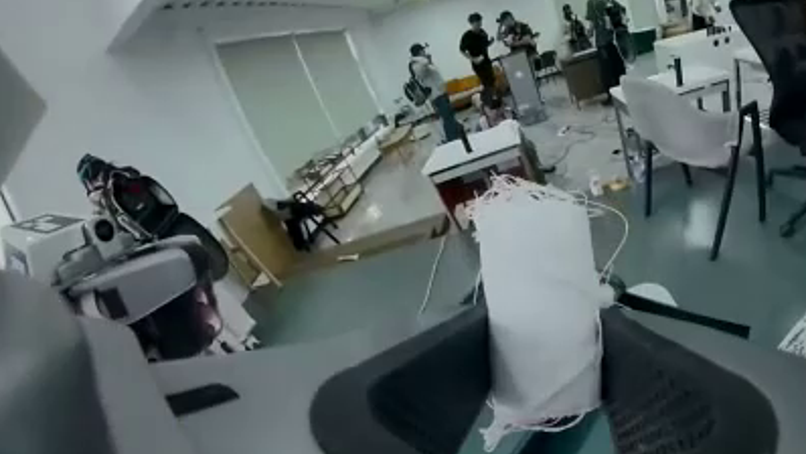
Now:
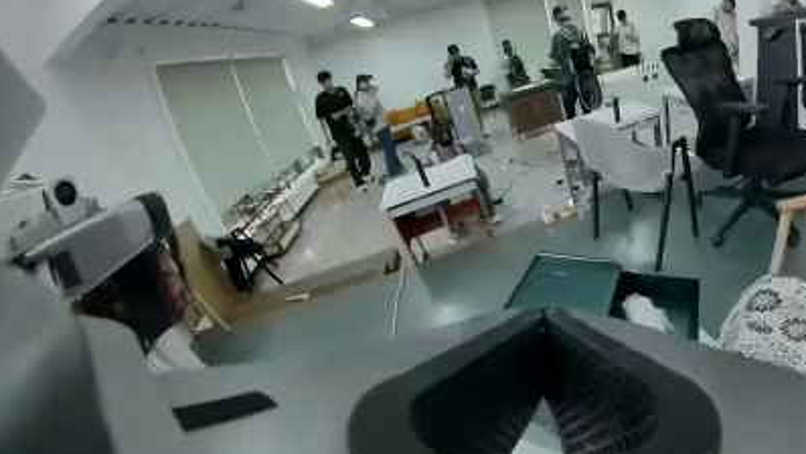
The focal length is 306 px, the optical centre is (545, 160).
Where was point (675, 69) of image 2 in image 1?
[748, 27]
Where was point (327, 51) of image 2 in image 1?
[388, 22]
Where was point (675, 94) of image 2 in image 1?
[749, 56]
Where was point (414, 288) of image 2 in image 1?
[453, 255]
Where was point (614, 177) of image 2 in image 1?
[671, 148]
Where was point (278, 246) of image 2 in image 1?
[339, 208]
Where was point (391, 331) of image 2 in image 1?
[426, 295]
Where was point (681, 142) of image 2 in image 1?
[751, 110]
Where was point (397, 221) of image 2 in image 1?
[440, 187]
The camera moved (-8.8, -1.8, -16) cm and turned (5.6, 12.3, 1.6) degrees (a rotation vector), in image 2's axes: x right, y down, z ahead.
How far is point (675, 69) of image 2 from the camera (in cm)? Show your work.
Same point in image 1: (748, 27)
Lens distortion: too large to triangulate
Estimated depth: about 146.9 cm
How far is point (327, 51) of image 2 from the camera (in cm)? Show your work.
Same point in image 1: (388, 22)
Lens distortion: too large to triangulate
Estimated depth: about 519.7 cm
